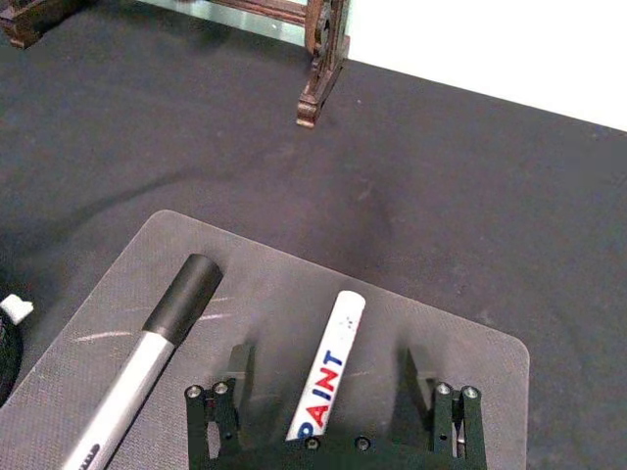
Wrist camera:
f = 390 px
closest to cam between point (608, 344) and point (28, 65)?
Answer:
Point (608, 344)
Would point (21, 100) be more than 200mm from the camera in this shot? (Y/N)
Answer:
Y
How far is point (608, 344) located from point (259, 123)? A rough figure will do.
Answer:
258mm
